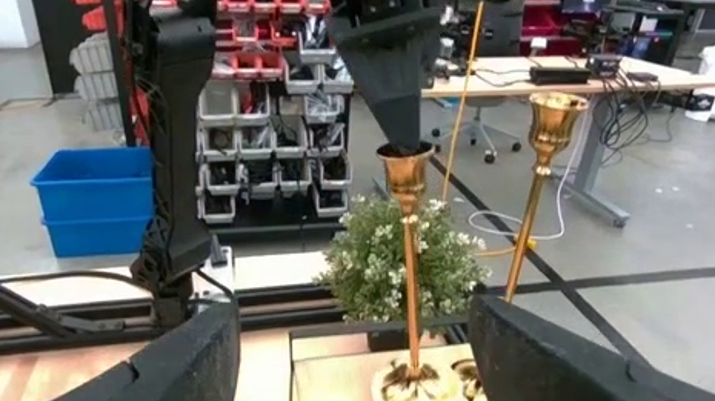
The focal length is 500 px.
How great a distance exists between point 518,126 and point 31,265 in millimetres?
3447

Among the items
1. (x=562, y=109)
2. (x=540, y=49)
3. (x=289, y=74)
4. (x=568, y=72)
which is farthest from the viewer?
(x=540, y=49)

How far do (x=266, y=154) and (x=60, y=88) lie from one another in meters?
2.901

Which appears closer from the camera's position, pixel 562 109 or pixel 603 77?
pixel 562 109

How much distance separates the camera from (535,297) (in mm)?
2216

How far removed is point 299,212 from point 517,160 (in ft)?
6.154

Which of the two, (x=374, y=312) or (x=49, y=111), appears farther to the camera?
(x=49, y=111)

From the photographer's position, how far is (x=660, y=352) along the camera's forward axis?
76.59 inches

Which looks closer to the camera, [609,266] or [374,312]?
[374,312]

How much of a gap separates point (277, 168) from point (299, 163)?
0.458 ft

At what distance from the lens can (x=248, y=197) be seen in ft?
7.909

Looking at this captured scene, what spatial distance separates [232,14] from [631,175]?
112.38 inches

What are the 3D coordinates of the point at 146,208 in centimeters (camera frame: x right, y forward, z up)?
(-95.4, 216.2, -3.3)

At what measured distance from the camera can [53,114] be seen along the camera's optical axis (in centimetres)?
406.6

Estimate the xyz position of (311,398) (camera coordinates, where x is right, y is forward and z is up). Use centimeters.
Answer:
(-3.8, 39.4, -16.2)

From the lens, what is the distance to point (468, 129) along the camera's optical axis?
386.3cm

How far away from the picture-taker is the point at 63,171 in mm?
2367

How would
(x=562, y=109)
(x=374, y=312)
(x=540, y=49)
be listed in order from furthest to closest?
(x=540, y=49)
(x=374, y=312)
(x=562, y=109)

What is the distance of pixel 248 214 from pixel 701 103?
2.644 meters

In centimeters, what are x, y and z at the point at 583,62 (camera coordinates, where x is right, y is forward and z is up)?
(116.9, 276.4, 71.8)

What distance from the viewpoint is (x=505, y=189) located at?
3.226 m

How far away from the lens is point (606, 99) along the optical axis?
275.4 cm

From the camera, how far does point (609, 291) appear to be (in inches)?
90.74
